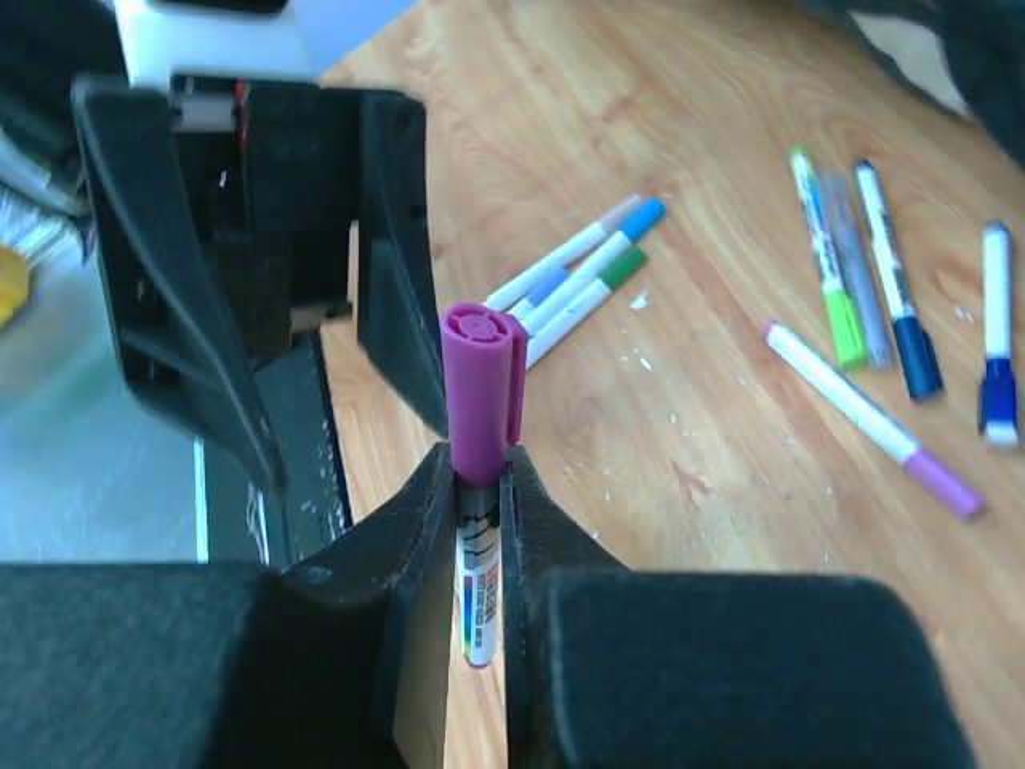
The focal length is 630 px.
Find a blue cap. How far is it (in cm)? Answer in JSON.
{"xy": [646, 217], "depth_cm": 38.8}
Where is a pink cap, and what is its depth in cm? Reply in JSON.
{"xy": [482, 340], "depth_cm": 9.9}
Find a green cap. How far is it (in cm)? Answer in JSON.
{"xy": [620, 271], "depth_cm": 38.1}
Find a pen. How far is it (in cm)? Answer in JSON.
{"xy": [916, 351], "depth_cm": 28.3}
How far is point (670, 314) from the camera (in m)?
0.36
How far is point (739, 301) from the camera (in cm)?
34.5
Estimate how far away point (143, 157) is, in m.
0.17
